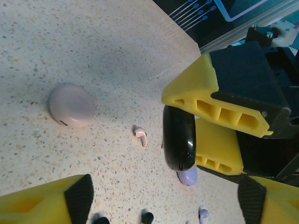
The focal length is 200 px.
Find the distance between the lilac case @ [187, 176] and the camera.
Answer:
35.0 centimetres
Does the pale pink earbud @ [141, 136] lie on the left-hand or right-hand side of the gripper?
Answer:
left
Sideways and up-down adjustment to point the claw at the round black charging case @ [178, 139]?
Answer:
right 0.7 centimetres / up 0.6 centimetres
